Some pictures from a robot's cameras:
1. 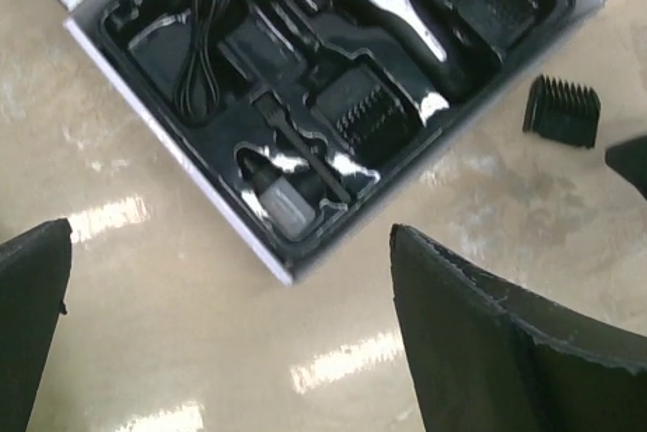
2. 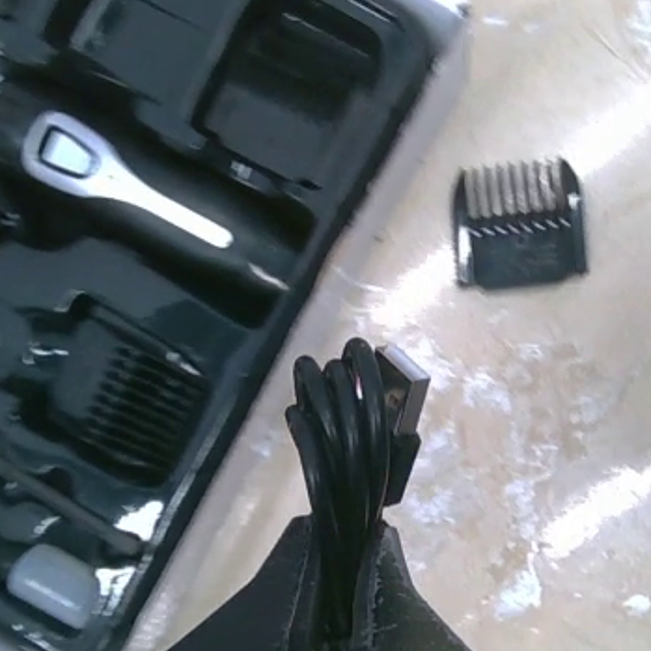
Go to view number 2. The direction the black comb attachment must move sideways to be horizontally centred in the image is left.
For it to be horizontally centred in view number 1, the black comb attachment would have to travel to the left.
